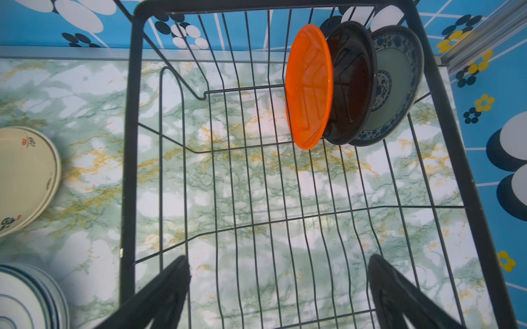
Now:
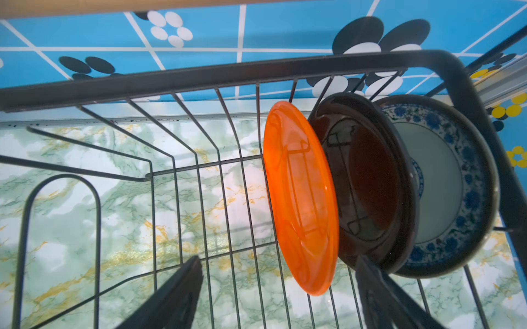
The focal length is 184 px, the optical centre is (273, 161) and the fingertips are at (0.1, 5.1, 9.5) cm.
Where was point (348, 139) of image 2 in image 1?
[347, 62]
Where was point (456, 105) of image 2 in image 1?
[410, 27]
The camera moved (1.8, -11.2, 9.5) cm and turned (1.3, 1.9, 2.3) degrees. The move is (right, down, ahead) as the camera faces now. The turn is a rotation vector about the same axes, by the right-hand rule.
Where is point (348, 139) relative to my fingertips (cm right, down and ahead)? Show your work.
Match in image 1: (347, 62)
Lens distortion: small, but non-square pixels can throw off triangulation
Depth ~ 16.7 cm
Right of the camera ~ 6.8 cm
Down from the camera ~ -1.8 cm
From the fingertips = (right, down, depth) - fingertips = (6.8, -1.8, 16.7) - (0.1, 5.1, 9.5) = (6.7, -6.9, 7.2) cm
Would the fingertips close on that exact spot? no
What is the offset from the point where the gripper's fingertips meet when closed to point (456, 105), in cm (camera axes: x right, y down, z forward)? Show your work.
Match in image 1: (410, 27)
Lens distortion: small, but non-square pixels can throw off triangulation
Depth ~ 12.9 cm
Right of the camera ~ 12.8 cm
Down from the camera ~ -3.7 cm
From the fingertips = (right, down, depth) - fingertips = (12.8, -3.7, 12.9) - (0.1, 5.1, 9.5) = (12.7, -8.8, 3.4) cm
Would the fingertips close on that exact spot? no
